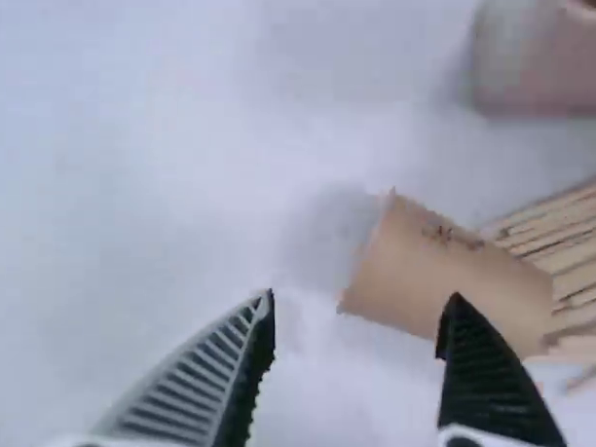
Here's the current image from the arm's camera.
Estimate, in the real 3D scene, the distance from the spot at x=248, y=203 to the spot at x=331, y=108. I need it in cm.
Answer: ~7.9 centimeters.
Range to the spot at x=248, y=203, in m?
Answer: ~0.286 meters.
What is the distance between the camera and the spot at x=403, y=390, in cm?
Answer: ~27.0 centimeters.
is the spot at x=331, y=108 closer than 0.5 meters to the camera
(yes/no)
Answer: Yes.
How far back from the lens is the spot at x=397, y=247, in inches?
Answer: ~7.2 inches.
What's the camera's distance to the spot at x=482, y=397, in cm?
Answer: ~8.6 centimeters.
